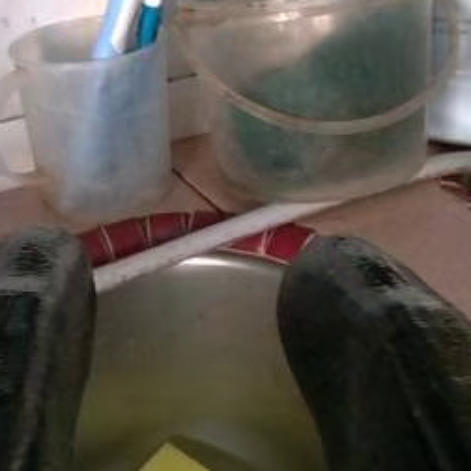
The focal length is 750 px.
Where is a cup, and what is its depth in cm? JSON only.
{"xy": [96, 114], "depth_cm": 31.8}
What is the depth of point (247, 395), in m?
0.352
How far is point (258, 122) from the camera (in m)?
0.311
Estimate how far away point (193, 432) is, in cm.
36.9
